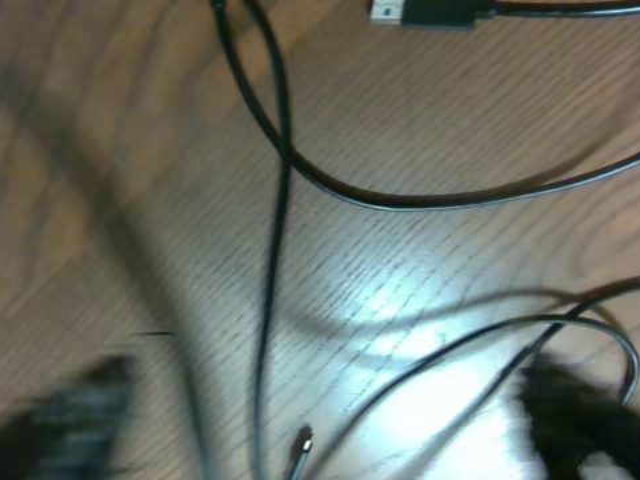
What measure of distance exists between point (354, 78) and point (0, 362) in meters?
0.239

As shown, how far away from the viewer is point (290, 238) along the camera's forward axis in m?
0.212

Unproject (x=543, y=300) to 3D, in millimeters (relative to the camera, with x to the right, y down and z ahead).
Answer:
(118, 32, 231)

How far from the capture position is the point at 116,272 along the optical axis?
0.215 metres

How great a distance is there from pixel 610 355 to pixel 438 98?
0.591 ft

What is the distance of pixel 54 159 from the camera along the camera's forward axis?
0.192 m

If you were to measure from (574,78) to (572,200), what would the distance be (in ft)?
0.187

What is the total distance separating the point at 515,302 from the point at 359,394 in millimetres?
100

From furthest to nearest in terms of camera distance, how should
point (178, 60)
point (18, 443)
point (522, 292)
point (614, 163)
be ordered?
1. point (522, 292)
2. point (614, 163)
3. point (178, 60)
4. point (18, 443)

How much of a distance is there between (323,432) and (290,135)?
17.8 centimetres

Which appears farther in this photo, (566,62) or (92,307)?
(92,307)

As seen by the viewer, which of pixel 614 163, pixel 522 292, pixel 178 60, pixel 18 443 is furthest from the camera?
pixel 522 292

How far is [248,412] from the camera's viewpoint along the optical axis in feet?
0.831

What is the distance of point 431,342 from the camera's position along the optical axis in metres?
0.238

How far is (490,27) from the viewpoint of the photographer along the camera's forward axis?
0.178 meters

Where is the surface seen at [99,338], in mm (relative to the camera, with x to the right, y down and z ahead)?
(-118, 53, 229)

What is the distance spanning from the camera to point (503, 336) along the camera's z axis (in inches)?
9.40

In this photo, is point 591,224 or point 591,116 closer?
point 591,116

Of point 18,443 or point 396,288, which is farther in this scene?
point 396,288

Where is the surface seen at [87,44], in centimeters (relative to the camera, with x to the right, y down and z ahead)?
(-9.6, -8.0, 17.5)

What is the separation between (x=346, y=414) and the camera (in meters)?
0.256

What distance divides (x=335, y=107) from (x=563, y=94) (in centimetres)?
10.0

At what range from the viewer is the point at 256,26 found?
0.175 metres
